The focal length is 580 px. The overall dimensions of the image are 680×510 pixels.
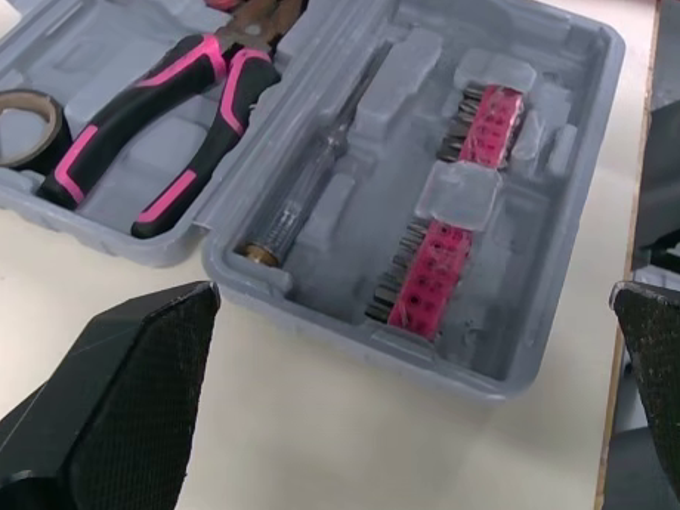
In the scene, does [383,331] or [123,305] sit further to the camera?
[383,331]

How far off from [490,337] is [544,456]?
42mm

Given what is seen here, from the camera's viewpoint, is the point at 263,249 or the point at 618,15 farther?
the point at 618,15

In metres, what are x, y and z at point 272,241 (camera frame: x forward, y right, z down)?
(0.213, -0.024, -0.005)

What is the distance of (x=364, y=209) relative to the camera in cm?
22.7

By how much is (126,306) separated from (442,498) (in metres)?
0.133

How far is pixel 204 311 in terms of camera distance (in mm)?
94

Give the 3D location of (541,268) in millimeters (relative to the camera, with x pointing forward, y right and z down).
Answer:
(206, 73, 4)

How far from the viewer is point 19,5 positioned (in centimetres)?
25.8

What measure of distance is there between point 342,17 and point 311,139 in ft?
0.234

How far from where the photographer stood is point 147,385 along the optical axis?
0.072 m

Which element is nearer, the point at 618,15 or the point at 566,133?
the point at 566,133

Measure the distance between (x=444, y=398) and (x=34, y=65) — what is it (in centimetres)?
22.1

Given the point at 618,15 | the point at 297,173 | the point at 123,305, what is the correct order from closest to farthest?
the point at 123,305 → the point at 297,173 → the point at 618,15

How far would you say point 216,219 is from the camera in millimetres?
210

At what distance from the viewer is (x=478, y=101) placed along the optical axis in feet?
0.817

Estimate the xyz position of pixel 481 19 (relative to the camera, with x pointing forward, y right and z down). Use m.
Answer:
(0.277, 0.068, -0.114)

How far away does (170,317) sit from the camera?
0.080m

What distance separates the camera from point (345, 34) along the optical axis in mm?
260

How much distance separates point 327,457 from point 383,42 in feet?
0.605

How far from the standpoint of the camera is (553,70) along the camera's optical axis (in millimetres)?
266

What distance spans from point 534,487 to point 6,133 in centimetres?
23.7

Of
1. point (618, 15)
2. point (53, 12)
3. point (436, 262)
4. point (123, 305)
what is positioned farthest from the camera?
point (618, 15)
